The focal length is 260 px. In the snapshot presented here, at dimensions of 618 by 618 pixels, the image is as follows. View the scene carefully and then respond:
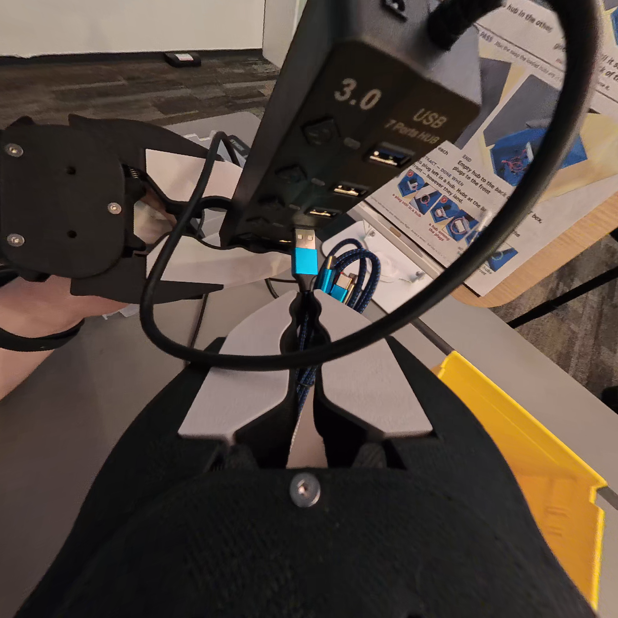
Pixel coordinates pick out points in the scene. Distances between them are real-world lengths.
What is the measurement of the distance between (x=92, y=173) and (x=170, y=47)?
3215 millimetres

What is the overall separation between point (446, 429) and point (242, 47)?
378.3 cm

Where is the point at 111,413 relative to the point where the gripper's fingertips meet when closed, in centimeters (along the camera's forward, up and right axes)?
(16.0, -13.0, -23.1)

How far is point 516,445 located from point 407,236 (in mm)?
318

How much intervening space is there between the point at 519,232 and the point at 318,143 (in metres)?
0.333

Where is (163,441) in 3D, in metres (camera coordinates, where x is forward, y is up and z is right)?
(0.062, -0.032, -0.035)

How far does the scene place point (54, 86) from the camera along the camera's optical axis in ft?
5.652

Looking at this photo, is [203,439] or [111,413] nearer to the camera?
[203,439]

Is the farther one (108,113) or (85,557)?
(108,113)

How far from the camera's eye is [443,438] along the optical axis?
0.206ft

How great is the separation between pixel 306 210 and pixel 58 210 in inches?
4.65

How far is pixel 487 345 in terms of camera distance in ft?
1.622

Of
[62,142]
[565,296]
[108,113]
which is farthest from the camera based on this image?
[108,113]

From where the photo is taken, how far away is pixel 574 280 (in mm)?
1985

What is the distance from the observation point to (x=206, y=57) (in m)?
2.482

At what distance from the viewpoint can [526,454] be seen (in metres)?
0.344

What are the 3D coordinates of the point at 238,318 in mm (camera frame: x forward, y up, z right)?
(403, -14, -109)

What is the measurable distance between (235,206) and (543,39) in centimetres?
35.6

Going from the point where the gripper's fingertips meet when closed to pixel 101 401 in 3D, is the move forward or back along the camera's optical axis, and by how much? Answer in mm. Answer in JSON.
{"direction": "forward", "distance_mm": 164}

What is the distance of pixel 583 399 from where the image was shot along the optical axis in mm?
484

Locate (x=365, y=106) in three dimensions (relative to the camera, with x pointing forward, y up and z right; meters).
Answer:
(0.065, 0.051, 0.014)

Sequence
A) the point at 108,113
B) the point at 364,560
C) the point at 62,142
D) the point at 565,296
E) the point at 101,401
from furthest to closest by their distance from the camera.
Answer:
the point at 108,113
the point at 565,296
the point at 101,401
the point at 62,142
the point at 364,560

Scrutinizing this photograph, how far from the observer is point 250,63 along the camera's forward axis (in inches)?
104.56

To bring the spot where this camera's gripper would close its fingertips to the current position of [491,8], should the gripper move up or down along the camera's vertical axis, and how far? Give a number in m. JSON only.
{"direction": "up", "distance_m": 0.052}

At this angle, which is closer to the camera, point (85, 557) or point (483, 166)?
point (85, 557)

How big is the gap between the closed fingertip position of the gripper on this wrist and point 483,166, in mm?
304

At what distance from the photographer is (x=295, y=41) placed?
6.7 centimetres
